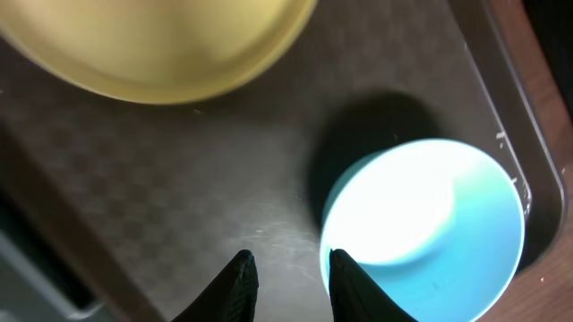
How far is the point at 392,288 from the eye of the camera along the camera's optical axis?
18.9 cm

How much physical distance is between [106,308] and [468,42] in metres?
0.286

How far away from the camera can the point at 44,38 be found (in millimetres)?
155

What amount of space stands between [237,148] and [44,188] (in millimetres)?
119

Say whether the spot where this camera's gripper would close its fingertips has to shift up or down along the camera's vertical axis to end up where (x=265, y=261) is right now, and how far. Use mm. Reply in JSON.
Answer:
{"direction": "down", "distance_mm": 35}

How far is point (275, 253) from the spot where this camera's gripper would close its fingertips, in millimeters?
107

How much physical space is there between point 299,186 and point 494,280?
0.408 ft

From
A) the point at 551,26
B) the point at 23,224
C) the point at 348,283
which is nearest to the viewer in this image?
the point at 348,283

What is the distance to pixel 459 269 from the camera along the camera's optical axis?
0.588 feet

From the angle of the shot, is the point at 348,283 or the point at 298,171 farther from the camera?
the point at 298,171

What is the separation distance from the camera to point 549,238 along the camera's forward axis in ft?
0.679

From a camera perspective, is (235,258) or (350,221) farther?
(350,221)

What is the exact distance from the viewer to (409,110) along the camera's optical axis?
19.3 cm

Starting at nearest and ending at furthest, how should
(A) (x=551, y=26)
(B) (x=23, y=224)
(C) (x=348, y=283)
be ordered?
1. (C) (x=348, y=283)
2. (B) (x=23, y=224)
3. (A) (x=551, y=26)

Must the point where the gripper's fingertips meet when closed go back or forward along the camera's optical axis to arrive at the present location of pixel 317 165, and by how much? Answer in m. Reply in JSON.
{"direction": "forward", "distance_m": 0.096}

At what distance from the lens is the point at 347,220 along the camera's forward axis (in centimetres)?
18.8

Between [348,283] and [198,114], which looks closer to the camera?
[348,283]

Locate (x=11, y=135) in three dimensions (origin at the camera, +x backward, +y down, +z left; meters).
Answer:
(-0.168, -0.015, 0.162)

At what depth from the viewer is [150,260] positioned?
0.189 m

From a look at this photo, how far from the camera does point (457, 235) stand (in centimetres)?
18.8

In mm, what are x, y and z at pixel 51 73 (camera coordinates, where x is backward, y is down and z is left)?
(-166, -51, 137)

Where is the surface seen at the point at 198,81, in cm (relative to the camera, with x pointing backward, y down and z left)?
(-17.0, -4.7, 5.3)

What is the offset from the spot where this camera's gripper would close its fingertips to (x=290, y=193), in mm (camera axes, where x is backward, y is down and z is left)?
(-97, -12, -2)

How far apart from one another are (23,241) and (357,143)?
0.204m

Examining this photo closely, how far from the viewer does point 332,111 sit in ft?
0.614

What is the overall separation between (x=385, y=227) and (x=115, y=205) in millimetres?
174

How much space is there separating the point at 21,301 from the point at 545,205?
33.4 cm
